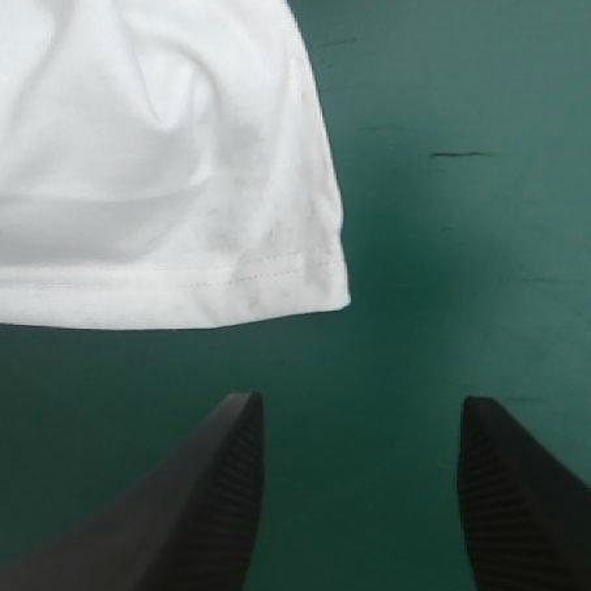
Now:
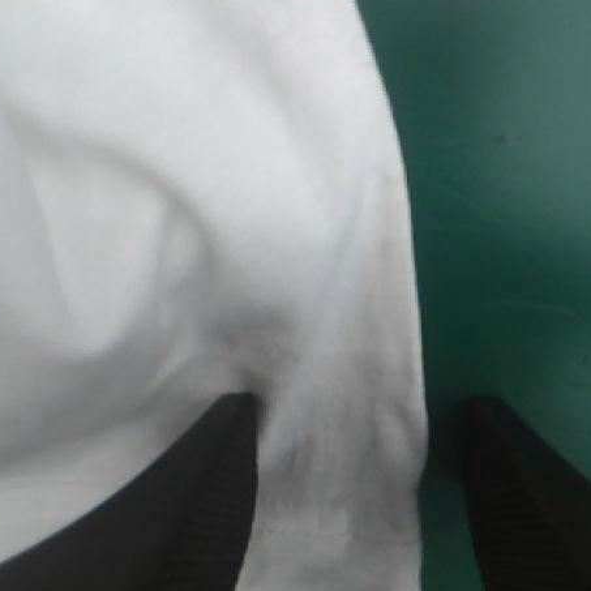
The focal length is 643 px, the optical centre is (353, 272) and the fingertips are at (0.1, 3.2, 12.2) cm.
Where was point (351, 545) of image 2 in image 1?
[306, 272]
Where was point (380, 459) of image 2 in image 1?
[317, 220]
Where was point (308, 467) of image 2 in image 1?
[279, 236]
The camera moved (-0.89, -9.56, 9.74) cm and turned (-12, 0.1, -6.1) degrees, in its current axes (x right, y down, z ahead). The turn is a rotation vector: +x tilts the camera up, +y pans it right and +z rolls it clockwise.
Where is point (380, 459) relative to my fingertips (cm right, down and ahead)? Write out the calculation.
Match in image 1: (317, 220)
Lens distortion: small
Without the rotation = (317, 220) rotated by (12, -0.1, 6.1) degrees = (328, 76)
Parallax in y = 76 - 459 = -383 px
Pixels from centre = 76 - 272 = -196 px
Depth = (focal length * move down - pixels from centre * move ahead) / parallax = (643 * (-9.56) - (-196) * 9.74) / (-383) = (-6147.08 - (-1909.04)) / (-383) = -4238.04 / (-383) = 11.1 cm
Right of the camera = (x - centre x) * depth / focal length = (380 - 353) * 11.1 / 643 = 0.5 cm
Down from the camera = (y - centre y) * depth / focal length = (459 - 272) * 11.1 / 643 = 3.2 cm
Offset = (right, down, depth) - fingertips = (0.5, 3.2, 11.1) - (0.1, 3.2, 12.2) = (0.4, 0.0, -1.1) cm
Between the fingers? yes
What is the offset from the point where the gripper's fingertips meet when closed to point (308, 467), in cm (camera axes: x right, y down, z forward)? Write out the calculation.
Match in image 1: (279, 236)
Lens distortion: small
Without the rotation = (279, 236) rotated by (12, -0.1, 6.1) degrees = (287, 89)
Parallax in y = 89 - 467 = -378 px
Pixels from centre = 89 - 272 = -183 px
Depth = (focal length * move down - pixels from centre * move ahead) / parallax = (643 * (-9.56) - (-183) * 9.74) / (-378) = (-6147.08 - (-1782.42)) / (-378) = -4364.66 / (-378) = 11.5 cm
Right of the camera = (x - centre x) * depth / focal length = (308 - 353) * 11.5 / 643 = -0.8 cm
Down from the camera = (y - centre y) * depth / focal length = (467 - 272) * 11.5 / 643 = 3.5 cm
Offset = (right, down, depth) - fingertips = (-0.8, 3.5, 11.5) - (0.1, 3.2, 12.2) = (-0.9, 0.3, -0.7) cm
Between the fingers? yes
